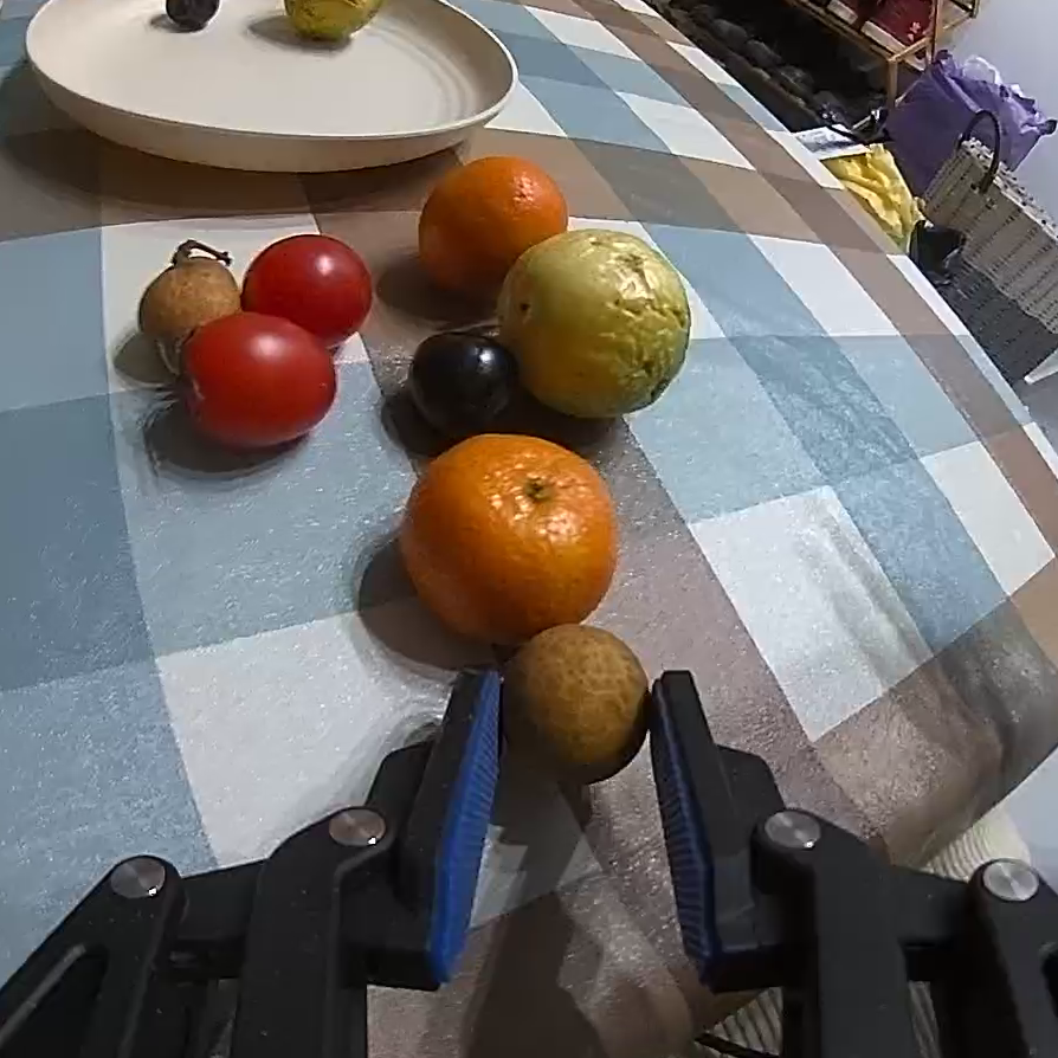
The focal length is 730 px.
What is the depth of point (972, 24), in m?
1.254
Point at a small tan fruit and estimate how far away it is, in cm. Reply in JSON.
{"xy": [195, 290], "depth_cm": 13.8}
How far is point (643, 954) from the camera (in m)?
0.120
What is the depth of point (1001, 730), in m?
0.198
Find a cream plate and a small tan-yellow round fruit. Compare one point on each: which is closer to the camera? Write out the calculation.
Cream plate: pixel (236, 92), depth: about 22.1 cm
Small tan-yellow round fruit: pixel (571, 685), depth: about 11.4 cm
Depths: 11.4 < 22.1
Answer: small tan-yellow round fruit
